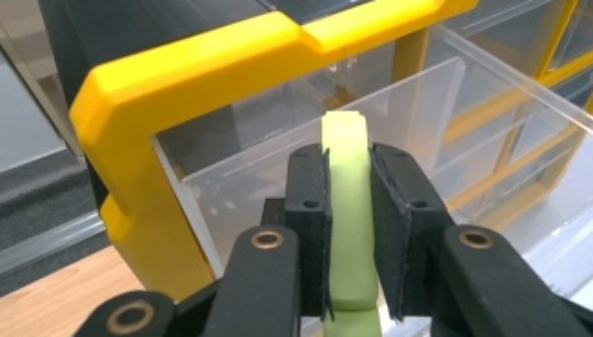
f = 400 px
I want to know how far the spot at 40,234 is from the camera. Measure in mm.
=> 1249 mm
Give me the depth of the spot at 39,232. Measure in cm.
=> 125.7 cm
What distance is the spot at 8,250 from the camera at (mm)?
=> 1215 mm
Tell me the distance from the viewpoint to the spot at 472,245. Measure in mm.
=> 68 mm
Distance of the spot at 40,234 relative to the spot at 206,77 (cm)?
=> 139.3 cm
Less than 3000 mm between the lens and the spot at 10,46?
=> yes
